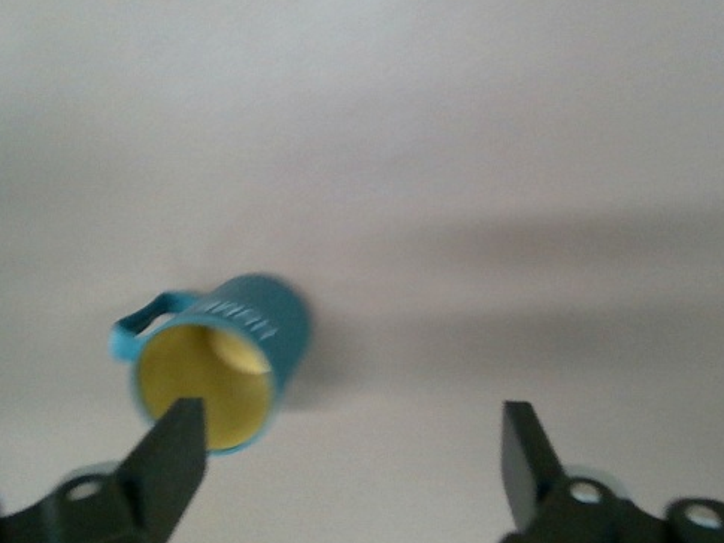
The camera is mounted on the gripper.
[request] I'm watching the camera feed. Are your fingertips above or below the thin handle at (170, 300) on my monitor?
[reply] below
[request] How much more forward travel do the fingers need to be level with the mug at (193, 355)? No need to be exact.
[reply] 20 centimetres
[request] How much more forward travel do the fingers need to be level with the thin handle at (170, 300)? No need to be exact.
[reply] 24 centimetres
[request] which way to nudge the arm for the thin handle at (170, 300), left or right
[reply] left
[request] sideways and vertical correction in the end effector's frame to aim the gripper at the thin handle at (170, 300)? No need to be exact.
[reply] 14 centimetres to the left and 3 centimetres down
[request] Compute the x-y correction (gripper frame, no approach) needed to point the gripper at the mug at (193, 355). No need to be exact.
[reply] 12 centimetres to the left and 6 centimetres down
